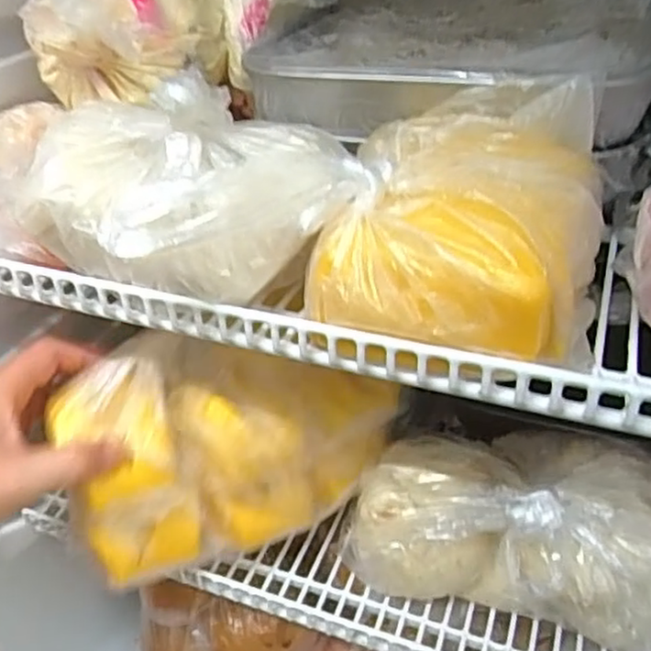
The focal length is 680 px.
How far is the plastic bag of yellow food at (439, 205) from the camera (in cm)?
25.8
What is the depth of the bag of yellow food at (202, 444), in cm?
39.0
